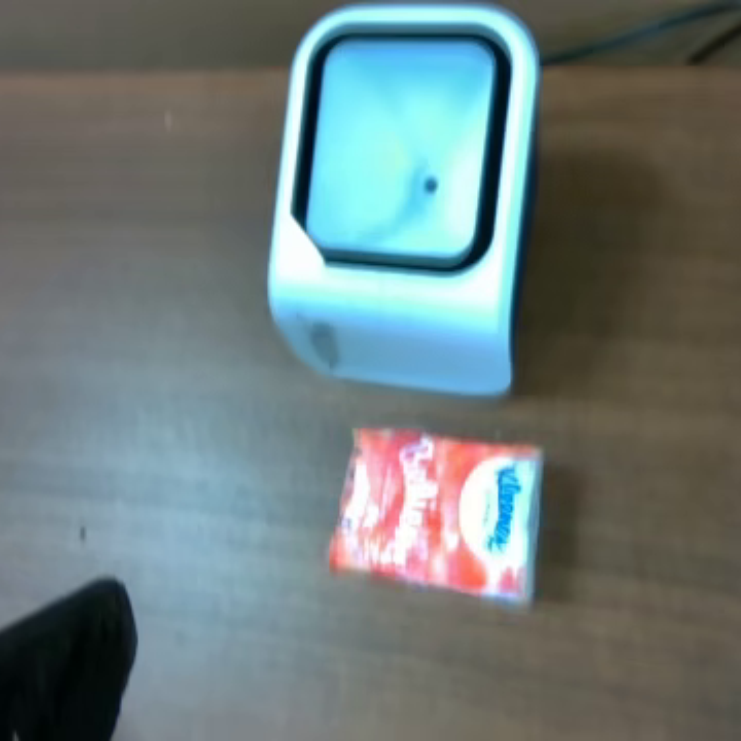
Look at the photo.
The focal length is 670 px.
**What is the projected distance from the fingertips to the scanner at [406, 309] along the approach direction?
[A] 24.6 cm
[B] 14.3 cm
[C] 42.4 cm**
B

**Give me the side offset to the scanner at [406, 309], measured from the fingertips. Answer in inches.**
0.7 in to the left.

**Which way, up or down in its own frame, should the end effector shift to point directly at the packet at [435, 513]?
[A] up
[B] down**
B

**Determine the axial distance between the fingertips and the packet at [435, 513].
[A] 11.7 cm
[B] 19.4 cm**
A

